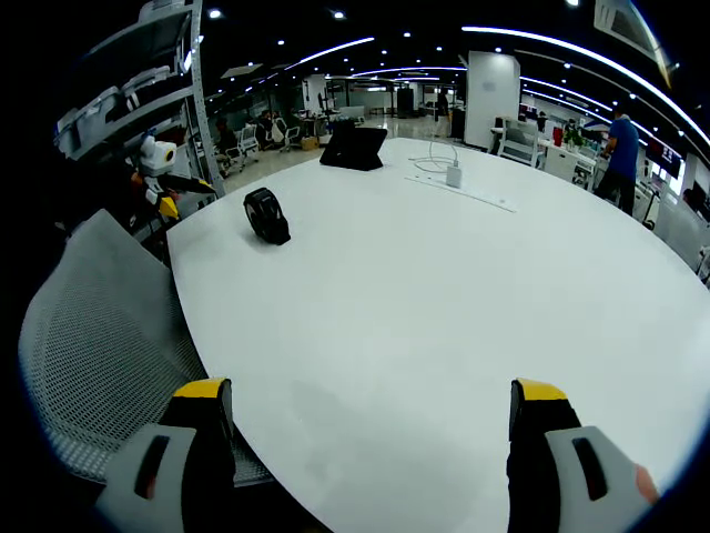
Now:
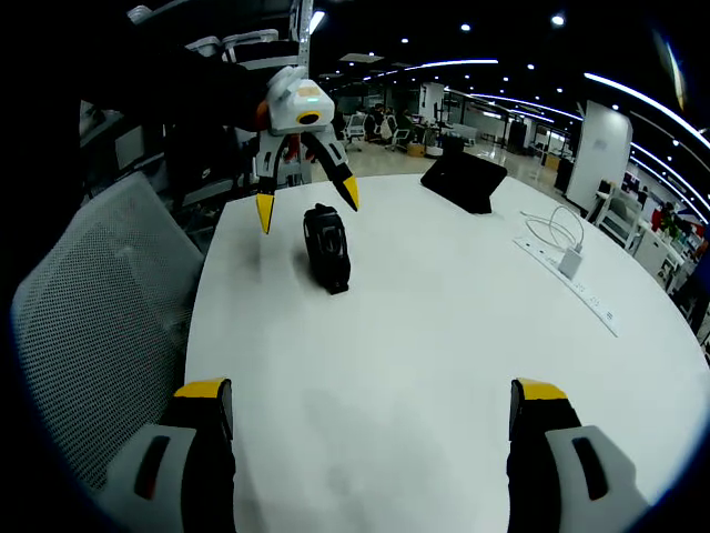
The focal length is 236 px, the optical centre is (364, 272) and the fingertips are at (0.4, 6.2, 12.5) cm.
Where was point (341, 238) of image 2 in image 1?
[276, 203]
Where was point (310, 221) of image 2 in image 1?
[250, 200]
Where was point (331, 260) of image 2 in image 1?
[272, 222]
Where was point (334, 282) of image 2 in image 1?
[279, 237]
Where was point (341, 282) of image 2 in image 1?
[284, 235]
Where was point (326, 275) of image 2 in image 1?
[273, 233]
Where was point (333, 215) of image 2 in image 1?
[265, 191]
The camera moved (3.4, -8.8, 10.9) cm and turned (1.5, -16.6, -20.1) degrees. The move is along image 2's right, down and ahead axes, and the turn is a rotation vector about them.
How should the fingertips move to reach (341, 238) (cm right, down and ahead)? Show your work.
Same point in image 1: (276, 203)
Lens distortion: too large to triangulate
Depth ≈ 27.6 cm
Right of the camera = (x − centre x) × depth / focal length = (341 − 364) × 27.6 / 236 = -2.7 cm
Down from the camera = (y − centre y) × depth / focal length = (238 − 272) × 27.6 / 236 = -4.0 cm
Offset = (right, down, depth) − fingertips = (-2.7, -4.0, 27.6) − (0.4, 6.2, 12.5) = (-3.1, -10.2, 15.1) cm
If I closed now, would that point be between the fingertips? no
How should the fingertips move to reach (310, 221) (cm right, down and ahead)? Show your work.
Same point in image 1: (250, 200)
Lens distortion: too large to triangulate
Depth ≈ 27.5 cm
Right of the camera ≈ -6.5 cm
Down from the camera ≈ -6.1 cm
Offset = (right, down, depth) − fingertips = (-6.5, -6.1, 27.5) − (0.4, 6.2, 12.5) = (-6.9, -12.3, 15.0) cm
If I closed now, would that point be between the fingertips? no
